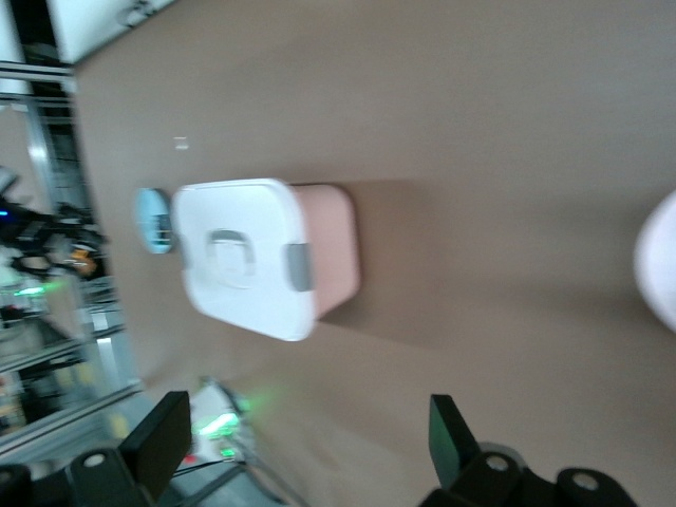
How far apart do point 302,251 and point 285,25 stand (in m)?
0.390

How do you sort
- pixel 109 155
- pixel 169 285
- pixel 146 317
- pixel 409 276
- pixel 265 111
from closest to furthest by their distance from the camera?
pixel 409 276
pixel 265 111
pixel 169 285
pixel 109 155
pixel 146 317

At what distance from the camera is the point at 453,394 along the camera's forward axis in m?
0.607

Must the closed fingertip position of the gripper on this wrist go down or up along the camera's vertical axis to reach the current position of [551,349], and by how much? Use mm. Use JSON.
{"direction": "down", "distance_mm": 55}

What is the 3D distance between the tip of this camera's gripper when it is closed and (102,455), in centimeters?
7.7

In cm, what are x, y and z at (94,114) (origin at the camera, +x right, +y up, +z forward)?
(-77.1, 44.1, 126.9)

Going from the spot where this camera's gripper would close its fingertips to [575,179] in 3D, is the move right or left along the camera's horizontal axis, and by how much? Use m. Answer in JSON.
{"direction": "right", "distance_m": 0.263}

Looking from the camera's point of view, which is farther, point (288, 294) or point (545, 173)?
point (288, 294)

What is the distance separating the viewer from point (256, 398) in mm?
1003

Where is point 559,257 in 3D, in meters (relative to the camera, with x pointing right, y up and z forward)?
(0.250, -0.002, 0.466)

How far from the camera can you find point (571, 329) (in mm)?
474

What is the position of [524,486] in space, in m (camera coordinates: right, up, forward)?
(0.045, -0.057, 0.099)

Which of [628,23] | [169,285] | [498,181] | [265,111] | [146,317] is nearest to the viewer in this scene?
[628,23]

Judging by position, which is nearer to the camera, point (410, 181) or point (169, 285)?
point (410, 181)

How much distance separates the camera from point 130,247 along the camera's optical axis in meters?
1.322

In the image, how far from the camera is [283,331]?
60.9 centimetres

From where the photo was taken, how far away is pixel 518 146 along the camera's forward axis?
468mm

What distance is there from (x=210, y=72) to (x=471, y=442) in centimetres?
87.6

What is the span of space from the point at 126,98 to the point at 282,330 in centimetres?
87.9

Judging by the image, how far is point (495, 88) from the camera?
1.540ft

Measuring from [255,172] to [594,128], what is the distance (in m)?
0.576

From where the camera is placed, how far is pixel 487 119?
19.07 inches

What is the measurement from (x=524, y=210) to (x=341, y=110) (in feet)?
1.018

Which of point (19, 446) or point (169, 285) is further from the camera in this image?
point (19, 446)

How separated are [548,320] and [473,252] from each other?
12.1 centimetres

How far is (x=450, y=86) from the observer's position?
505mm

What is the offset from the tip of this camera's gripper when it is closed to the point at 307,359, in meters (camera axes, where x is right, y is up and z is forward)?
(-0.055, -0.151, 0.662)
